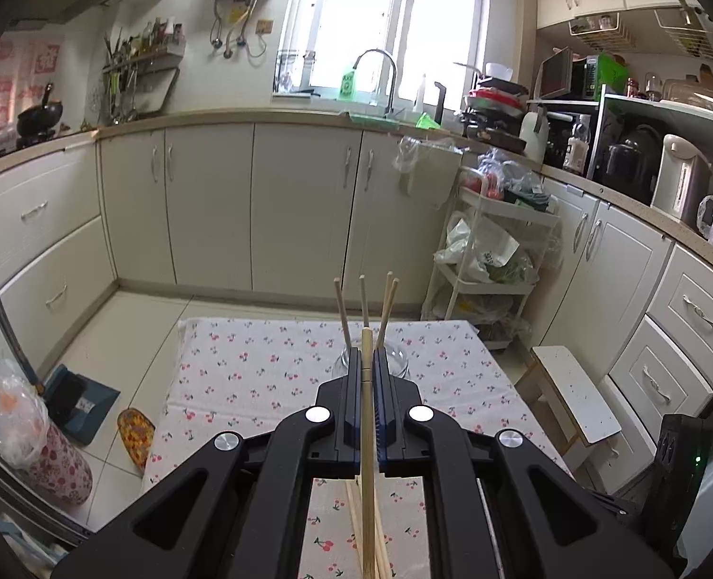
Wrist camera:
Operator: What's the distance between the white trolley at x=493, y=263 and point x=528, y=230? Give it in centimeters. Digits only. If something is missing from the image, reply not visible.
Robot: 25.1
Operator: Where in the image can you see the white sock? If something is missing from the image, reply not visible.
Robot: not visible
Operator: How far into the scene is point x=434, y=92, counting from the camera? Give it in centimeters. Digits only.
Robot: 128.4
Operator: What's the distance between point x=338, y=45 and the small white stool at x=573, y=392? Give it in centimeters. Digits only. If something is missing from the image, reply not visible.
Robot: 184.8
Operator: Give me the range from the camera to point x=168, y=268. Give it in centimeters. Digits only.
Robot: 109.3
